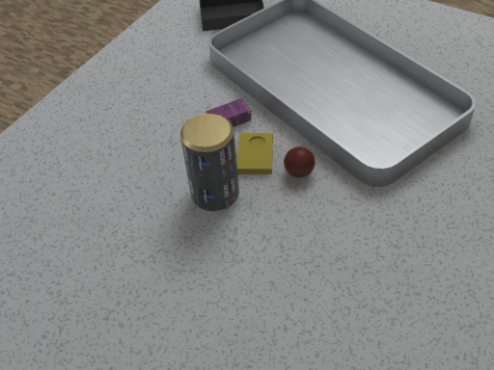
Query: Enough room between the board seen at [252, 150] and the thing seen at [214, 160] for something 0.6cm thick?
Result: yep
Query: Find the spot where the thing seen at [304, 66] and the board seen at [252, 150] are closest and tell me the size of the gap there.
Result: 3.5cm
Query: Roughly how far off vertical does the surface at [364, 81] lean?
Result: 90 deg
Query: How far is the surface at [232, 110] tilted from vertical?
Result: 89 deg
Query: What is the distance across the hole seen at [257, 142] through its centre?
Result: 2.4cm
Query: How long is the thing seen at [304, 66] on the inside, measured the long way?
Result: 38.6cm
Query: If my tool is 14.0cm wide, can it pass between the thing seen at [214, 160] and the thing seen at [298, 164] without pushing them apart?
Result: nope
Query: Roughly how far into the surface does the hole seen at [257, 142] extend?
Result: 0.4cm
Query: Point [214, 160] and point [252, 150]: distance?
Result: 14.1cm
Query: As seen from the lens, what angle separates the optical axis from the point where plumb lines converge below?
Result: 41 deg
